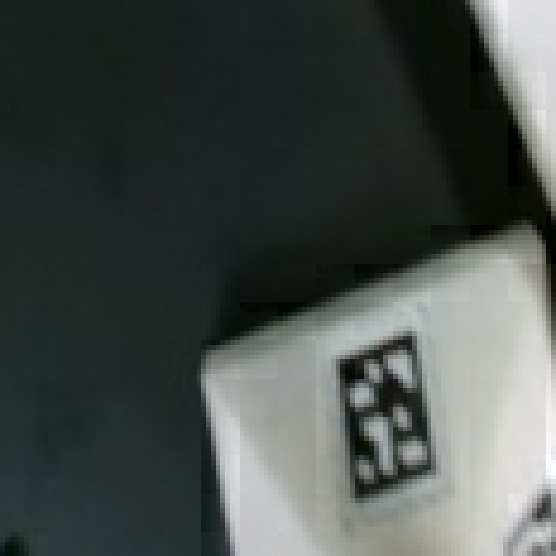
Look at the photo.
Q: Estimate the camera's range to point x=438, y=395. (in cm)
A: 18
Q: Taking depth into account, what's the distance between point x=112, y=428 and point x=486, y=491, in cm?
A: 10
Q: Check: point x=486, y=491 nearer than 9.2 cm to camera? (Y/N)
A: N.
